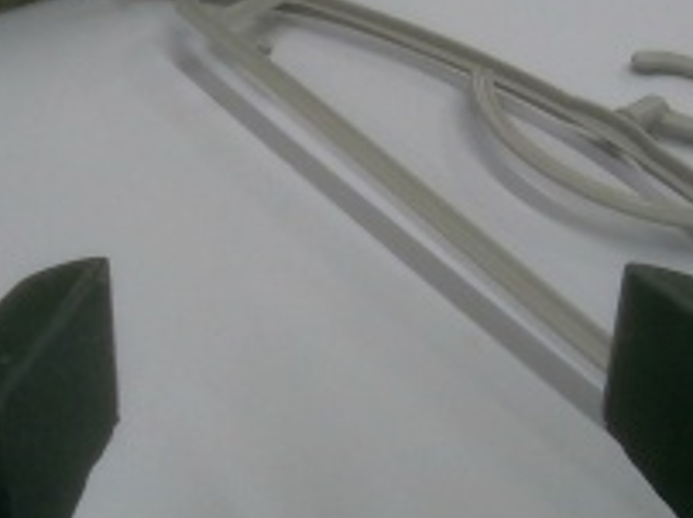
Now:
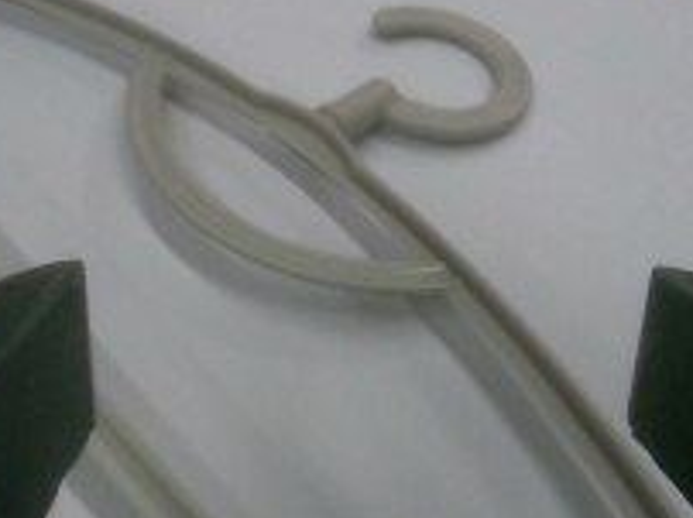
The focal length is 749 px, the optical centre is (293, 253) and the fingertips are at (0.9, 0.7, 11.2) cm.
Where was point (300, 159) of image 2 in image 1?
[602, 145]
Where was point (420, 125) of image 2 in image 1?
[688, 129]
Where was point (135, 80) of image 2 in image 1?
[472, 85]
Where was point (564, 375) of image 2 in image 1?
out of view
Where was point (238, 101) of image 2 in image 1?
[552, 103]
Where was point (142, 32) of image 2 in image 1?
[472, 54]
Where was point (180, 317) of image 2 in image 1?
[537, 239]
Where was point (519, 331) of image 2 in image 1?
out of view
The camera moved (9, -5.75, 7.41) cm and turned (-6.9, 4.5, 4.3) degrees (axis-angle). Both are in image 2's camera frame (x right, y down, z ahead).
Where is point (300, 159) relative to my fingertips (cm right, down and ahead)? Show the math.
Same point in image 1: (602, 145)
Lens distortion: small
Corrected for the turn = (602, 145) rotated by (6.9, -4.5, -4.3) degrees = (530, 34)
Parallax in x = 530 - 300 = 230 px
Pixels from centre = 530 - 293 = 237 px
Depth = (focal length × move right - pixels from centre × move ahead) / parallax = (749 × 9 - 237 × 7.41) / 230 = (6741 - 1756.17) / 230 = 4984.83 / 230 = 21.7 cm
Right of the camera = (x - centre x) × depth / focal length = (300 - 293) × 21.7 / 749 = 0.2 cm
Down from the camera = (y - centre y) × depth / focal length = (159 - 253) × 21.7 / 749 = -2.7 cm
From the fingertips = (right, down, depth) - fingertips = (0.2, -2.7, 21.7) - (0.9, 0.7, 11.2) = (-0.7, -3.4, 10.5) cm
Between the fingers? no
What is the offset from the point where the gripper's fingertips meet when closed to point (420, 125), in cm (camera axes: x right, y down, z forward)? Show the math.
Same point in image 1: (688, 129)
Lens distortion: small
Corrected for the turn = (688, 129) rotated by (6.9, -4.5, -4.3) degrees = (612, 13)
Parallax in x = 612 - 420 = 192 px
Pixels from centre = 612 - 293 = 319 px
Depth = (focal length × move right - pixels from centre × move ahead) / parallax = (749 × 9 - 319 × 7.41) / 192 = (6741 - 2363.79) / 192 = 4377.21 / 192 = 22.8 cm
Right of the camera = (x - centre x) × depth / focal length = (420 - 293) × 22.8 / 749 = 3.9 cm
Down from the camera = (y - centre y) × depth / focal length = (125 - 253) × 22.8 / 749 = -3.9 cm
From the fingertips = (right, down, depth) - fingertips = (3.9, -3.9, 22.8) - (0.9, 0.7, 11.2) = (3.0, -4.6, 11.6) cm
Between the fingers? no
